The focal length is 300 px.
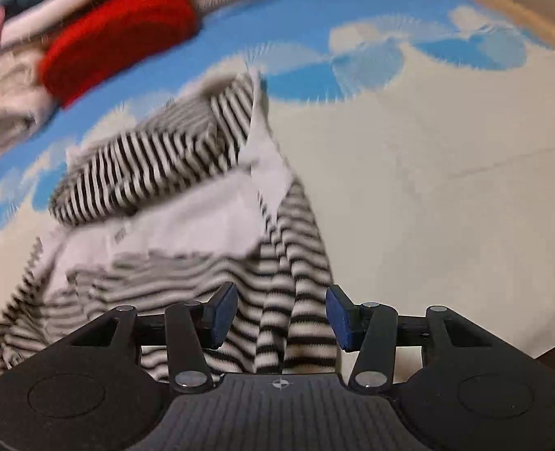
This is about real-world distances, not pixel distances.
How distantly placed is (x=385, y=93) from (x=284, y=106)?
149 millimetres

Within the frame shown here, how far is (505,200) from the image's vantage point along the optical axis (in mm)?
243

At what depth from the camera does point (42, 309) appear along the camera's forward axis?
327 millimetres

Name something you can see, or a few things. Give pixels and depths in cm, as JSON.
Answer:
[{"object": "red garment", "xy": [121, 39], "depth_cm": 72.5}]

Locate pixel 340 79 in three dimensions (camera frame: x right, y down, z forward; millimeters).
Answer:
(100, -230, 436)

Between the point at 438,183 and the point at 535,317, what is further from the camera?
the point at 438,183

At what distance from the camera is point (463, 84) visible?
0.36 metres

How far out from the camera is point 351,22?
1.866 feet

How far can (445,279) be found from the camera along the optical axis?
0.736 ft

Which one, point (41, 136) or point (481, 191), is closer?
point (481, 191)

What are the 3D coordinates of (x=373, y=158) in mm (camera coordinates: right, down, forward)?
(106, -74, 323)

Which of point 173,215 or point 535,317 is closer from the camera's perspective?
point 535,317

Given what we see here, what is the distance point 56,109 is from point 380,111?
1141 mm

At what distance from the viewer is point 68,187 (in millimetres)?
411

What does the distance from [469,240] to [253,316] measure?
20.2 centimetres

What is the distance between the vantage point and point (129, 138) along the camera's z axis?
1.347 feet

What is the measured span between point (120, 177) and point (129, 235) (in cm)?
9.1

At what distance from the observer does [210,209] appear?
33.5 centimetres
